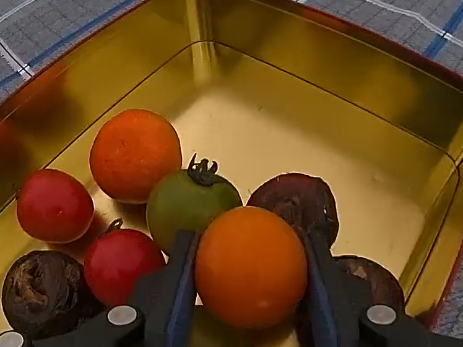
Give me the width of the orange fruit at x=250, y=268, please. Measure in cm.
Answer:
around 3.2 cm
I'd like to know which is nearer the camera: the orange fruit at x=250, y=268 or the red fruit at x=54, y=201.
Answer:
the orange fruit
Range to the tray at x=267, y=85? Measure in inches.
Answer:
around 8.3 in
